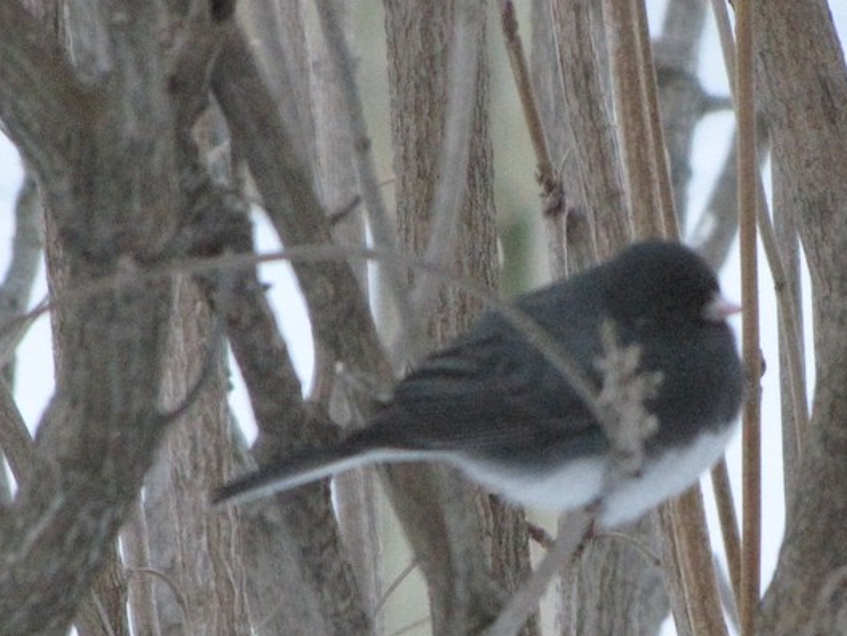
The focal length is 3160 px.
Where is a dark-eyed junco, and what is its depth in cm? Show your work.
Position in the image: (557, 407)
Opposite edges: (215, 497), (734, 343)
Span in pixels = √((734 − 215)² + (497 − 343)²) = 541 px
Physical span ≈ 13.5 cm
Distance = focal length × physical span / span in pixels = 3160 × 13.5 / 541 = 78.9 cm
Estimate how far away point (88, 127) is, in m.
0.540
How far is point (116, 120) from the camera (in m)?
0.533
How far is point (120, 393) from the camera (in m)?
0.550
